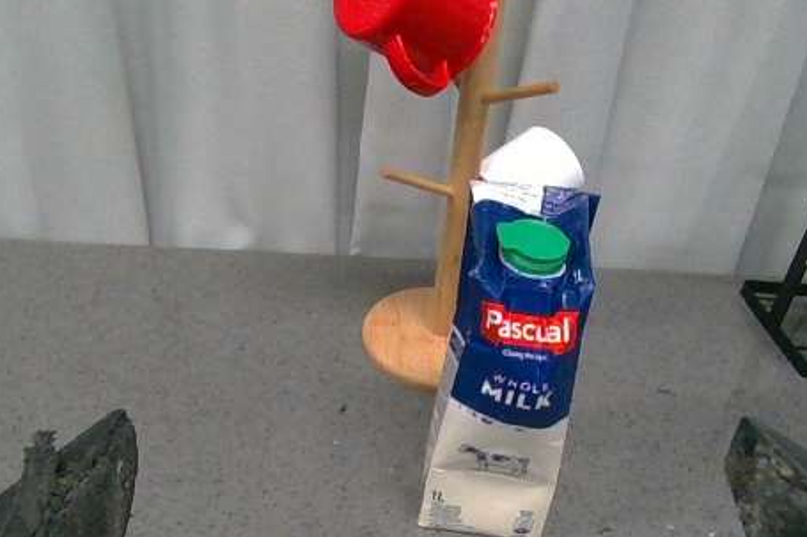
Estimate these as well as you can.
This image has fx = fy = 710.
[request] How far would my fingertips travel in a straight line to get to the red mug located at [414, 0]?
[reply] 327 millimetres
